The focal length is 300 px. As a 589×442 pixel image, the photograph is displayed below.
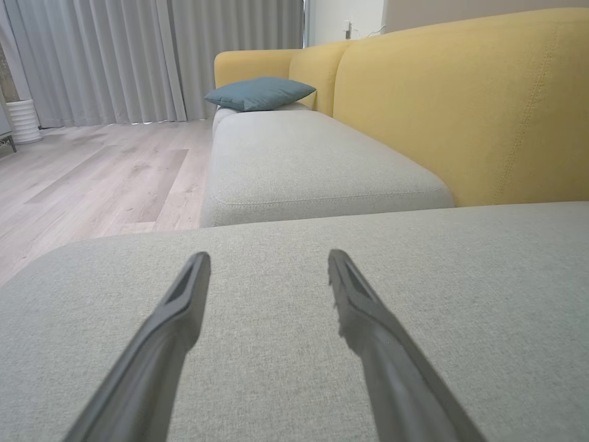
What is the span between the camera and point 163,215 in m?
1.270

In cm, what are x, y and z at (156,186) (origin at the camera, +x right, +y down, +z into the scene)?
(-75.0, -18.7, 158.2)

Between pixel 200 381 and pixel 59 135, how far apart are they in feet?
12.025

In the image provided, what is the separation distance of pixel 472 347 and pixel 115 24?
3976mm

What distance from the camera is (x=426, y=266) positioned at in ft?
1.084

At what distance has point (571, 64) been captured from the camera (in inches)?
21.29

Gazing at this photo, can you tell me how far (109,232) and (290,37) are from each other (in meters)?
3.118

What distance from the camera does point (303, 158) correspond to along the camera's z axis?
0.746m

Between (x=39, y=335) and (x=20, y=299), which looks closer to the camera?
(x=39, y=335)

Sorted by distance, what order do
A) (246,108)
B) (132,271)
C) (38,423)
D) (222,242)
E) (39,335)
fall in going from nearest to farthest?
1. (38,423)
2. (39,335)
3. (132,271)
4. (222,242)
5. (246,108)

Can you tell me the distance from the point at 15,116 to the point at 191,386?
3.408 metres

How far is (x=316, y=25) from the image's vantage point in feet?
9.410

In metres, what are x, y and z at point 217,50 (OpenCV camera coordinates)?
(-0.843, -1.868, 3.270)

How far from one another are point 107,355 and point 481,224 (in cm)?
46.9

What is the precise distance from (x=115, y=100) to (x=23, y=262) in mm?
2969

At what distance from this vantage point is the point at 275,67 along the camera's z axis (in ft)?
8.544

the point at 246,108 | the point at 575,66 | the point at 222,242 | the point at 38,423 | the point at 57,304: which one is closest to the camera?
the point at 38,423

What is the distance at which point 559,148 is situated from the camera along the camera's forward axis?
23.68 inches

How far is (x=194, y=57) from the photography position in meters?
3.251

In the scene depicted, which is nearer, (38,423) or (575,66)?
(38,423)

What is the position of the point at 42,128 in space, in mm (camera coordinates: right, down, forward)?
(-2915, -1083, 3202)

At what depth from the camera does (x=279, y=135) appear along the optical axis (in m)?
0.977

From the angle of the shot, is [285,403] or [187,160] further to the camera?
[187,160]
